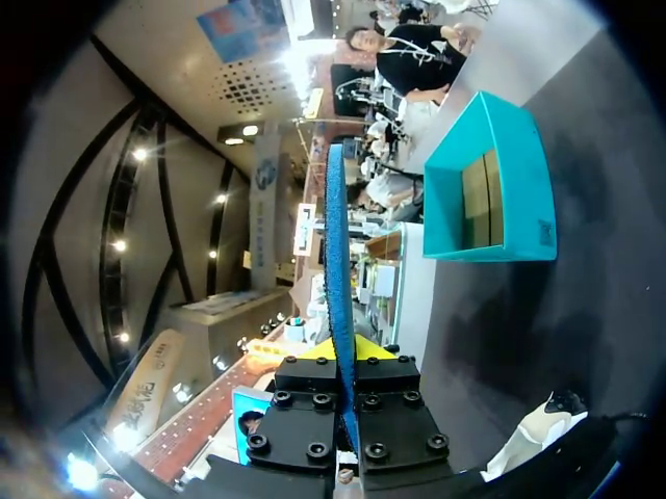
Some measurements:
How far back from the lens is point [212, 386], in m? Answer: I'd estimate 2.97 meters.
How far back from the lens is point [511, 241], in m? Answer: Depth: 0.24 meters.
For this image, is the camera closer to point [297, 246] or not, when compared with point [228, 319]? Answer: No.
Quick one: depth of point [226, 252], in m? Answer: Looks like 6.37 meters.
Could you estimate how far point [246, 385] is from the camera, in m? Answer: Roughly 3.43 meters from the viewpoint.
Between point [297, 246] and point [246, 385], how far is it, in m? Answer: It comes to 4.50 meters.
